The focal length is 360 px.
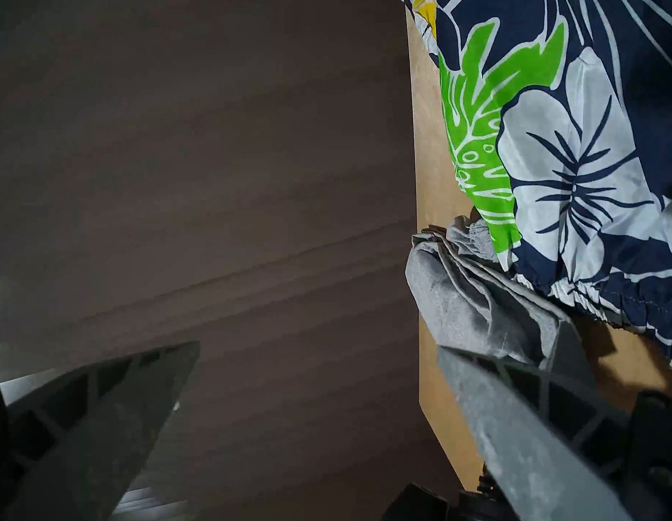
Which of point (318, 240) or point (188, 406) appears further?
point (188, 406)

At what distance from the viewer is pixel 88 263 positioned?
0.893m

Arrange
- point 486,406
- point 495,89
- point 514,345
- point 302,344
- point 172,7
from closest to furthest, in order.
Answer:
1. point 486,406
2. point 495,89
3. point 514,345
4. point 172,7
5. point 302,344

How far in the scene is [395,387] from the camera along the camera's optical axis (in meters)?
1.677

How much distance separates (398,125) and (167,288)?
2.660 ft

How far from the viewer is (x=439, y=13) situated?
0.778ft

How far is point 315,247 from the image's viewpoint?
108.5 centimetres

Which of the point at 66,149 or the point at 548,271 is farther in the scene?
the point at 66,149

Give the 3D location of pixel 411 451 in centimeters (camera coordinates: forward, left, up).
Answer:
(215.4, -47.5, -119.2)

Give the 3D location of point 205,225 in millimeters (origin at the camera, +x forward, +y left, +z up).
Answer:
(938, 353, 93)

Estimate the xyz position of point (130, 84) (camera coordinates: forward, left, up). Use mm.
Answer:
(685, 442, 380)

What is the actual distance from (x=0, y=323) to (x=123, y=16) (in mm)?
970

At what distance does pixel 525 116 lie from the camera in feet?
0.669

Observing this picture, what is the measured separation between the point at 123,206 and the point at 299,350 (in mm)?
793

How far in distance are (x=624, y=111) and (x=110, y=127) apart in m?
0.894

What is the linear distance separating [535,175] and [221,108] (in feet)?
2.466

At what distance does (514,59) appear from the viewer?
7.92 inches

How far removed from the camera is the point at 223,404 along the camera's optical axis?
1393mm

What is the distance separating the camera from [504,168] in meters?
0.233

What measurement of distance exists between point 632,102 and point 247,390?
1462 mm

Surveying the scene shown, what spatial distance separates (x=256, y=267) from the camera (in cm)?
106.4

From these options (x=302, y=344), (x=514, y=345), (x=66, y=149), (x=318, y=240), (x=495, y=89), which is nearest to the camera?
(x=495, y=89)

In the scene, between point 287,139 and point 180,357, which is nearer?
point 180,357
